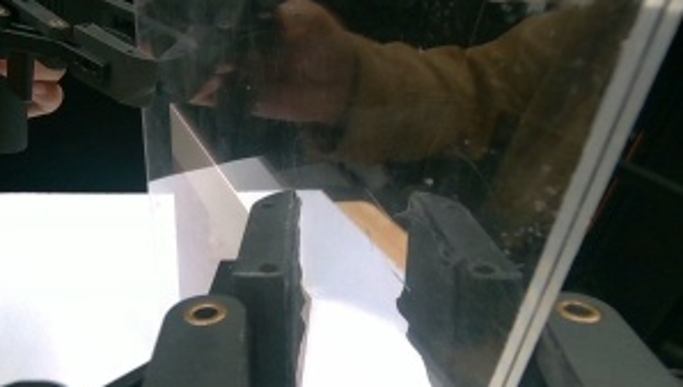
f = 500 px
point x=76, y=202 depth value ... 54 centimetres
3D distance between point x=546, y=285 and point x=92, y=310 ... 43 centimetres
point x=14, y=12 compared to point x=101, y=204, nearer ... Point x=14, y=12
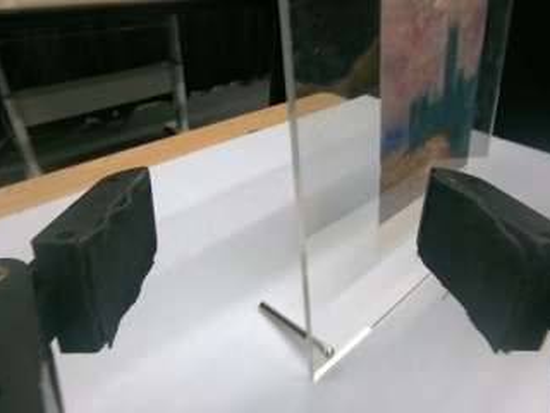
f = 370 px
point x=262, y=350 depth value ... 26 centimetres
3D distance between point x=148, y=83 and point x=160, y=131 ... 37 centimetres
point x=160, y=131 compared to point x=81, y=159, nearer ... Point x=81, y=159
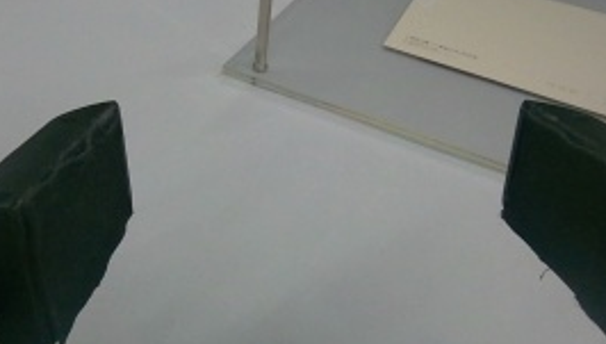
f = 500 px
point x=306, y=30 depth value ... 30 centimetres
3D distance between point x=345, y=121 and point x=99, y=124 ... 16 centimetres
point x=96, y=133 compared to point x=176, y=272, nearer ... Point x=96, y=133
